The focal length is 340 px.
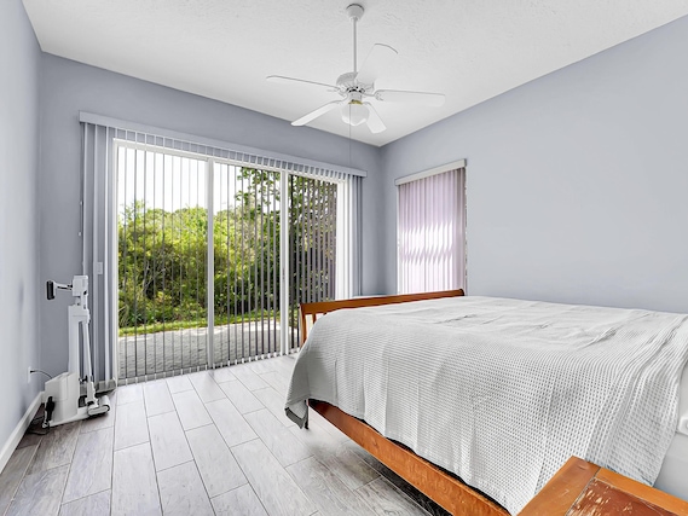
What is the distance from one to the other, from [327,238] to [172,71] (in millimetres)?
2269

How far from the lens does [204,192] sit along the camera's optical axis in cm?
342

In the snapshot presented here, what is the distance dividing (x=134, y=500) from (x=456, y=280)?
3.18 m

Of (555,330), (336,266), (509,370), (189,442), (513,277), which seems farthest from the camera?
(336,266)

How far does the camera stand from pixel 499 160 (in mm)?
3297

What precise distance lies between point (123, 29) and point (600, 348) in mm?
3338

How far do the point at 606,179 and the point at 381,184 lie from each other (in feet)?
8.93

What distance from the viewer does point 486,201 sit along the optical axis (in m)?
3.43

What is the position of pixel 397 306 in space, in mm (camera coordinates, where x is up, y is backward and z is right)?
(-330, -2320, 367)

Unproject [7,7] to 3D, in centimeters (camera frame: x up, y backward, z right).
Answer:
(139, -197, -185)

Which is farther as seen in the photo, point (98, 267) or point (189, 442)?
point (98, 267)

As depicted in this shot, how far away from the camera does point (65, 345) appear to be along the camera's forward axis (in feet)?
9.06

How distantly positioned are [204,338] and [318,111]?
2340 mm

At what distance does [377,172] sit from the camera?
15.7ft

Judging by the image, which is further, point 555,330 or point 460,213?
point 460,213

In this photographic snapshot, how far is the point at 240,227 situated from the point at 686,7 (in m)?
3.80

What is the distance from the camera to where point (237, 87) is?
10.6 feet

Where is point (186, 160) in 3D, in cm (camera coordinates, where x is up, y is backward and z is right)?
(94, -336, -150)

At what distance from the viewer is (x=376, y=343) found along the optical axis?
1.60 metres

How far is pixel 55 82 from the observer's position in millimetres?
2774

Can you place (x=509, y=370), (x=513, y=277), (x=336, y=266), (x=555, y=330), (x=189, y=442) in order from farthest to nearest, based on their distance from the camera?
1. (x=336, y=266)
2. (x=513, y=277)
3. (x=189, y=442)
4. (x=555, y=330)
5. (x=509, y=370)

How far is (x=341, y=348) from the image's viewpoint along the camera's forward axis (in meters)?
1.77

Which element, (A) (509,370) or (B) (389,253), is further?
(B) (389,253)
